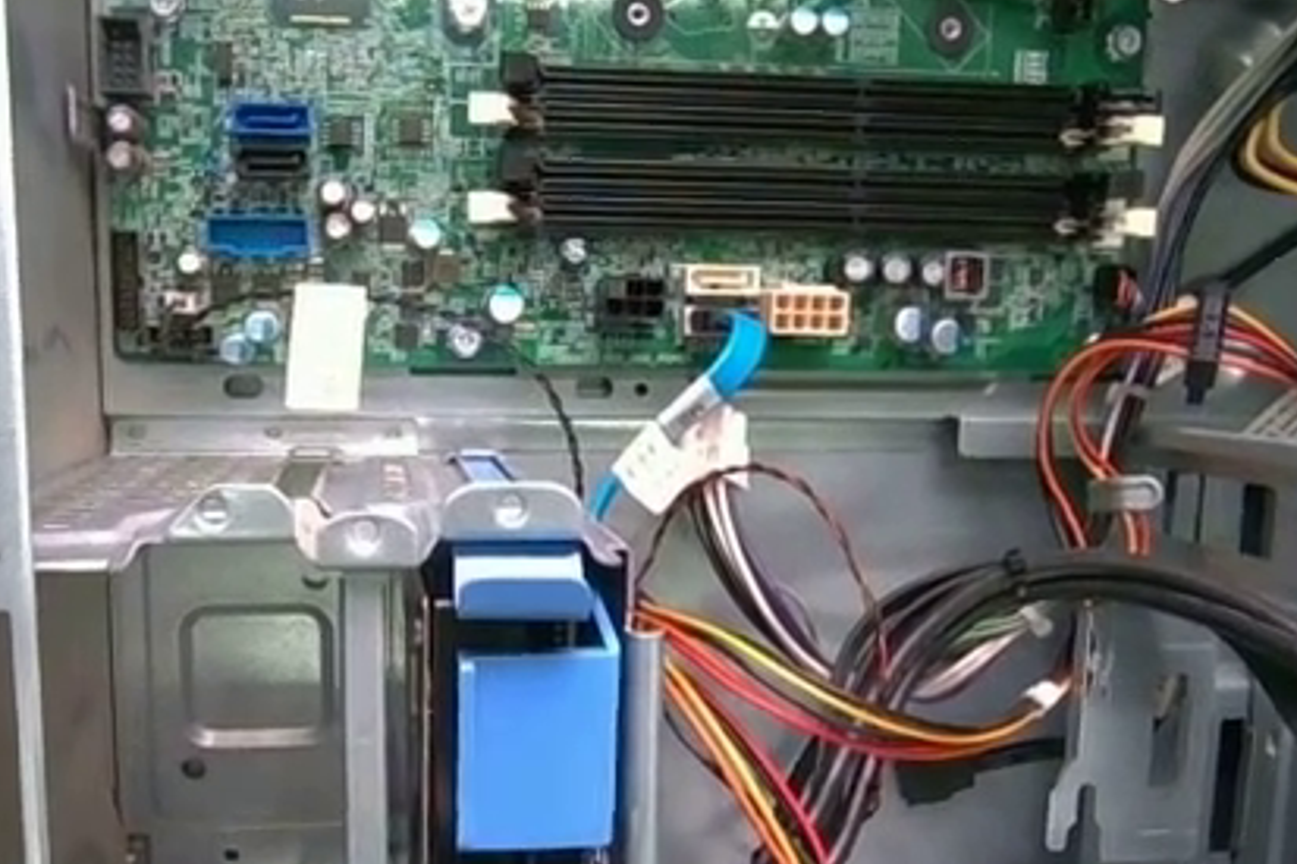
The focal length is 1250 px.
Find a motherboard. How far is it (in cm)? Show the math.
Position in the image: (573, 54)
Endpoints: (98, 65), (1141, 65)
Size in the image = 1141 - 98 = 1043 px
Real size ≈ 24.3 cm
Depth = focal length * real size / size in the image = 1250 * 24.3 / 1043 = 29.1 cm
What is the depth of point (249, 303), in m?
0.281
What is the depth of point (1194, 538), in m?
0.282
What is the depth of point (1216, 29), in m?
0.309
